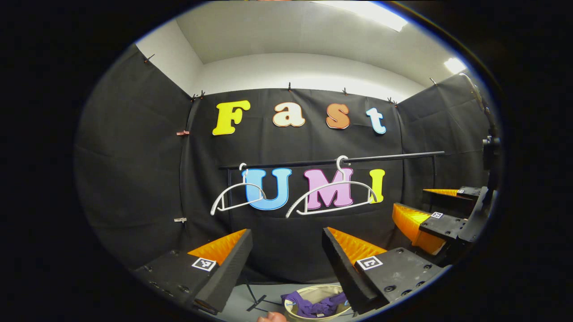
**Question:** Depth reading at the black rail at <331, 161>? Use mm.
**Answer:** 464mm.

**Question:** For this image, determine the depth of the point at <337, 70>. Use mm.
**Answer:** 1238mm.

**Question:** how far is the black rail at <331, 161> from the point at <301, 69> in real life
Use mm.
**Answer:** 1407mm.

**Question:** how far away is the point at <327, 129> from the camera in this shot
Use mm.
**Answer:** 1004mm.

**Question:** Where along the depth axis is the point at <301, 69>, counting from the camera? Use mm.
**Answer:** 1247mm.

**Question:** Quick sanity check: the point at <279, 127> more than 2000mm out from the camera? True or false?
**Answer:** False.

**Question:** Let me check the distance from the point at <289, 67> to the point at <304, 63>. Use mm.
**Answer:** 214mm.

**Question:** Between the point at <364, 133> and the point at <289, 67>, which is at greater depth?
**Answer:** The point at <289, 67>.

